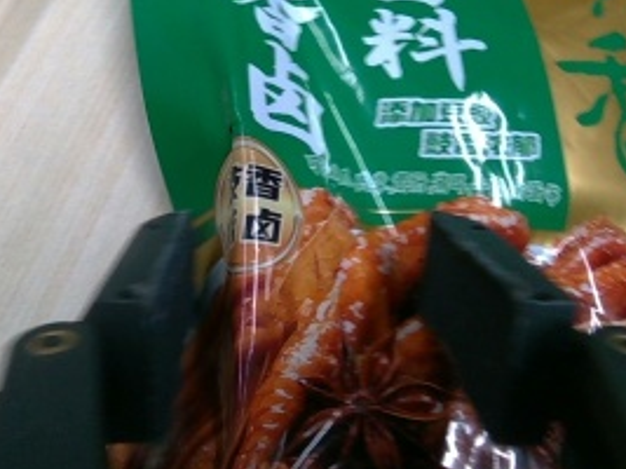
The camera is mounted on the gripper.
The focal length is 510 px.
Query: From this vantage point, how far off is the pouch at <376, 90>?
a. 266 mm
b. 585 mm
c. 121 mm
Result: c
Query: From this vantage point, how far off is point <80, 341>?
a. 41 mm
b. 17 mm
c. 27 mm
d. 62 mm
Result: d
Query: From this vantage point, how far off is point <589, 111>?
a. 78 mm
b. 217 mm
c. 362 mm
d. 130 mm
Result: d
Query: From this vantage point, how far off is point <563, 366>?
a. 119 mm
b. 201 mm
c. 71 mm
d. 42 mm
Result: c
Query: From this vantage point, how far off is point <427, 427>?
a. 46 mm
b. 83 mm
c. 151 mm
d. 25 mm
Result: b
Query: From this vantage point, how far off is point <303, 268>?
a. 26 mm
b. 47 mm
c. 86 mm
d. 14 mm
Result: c
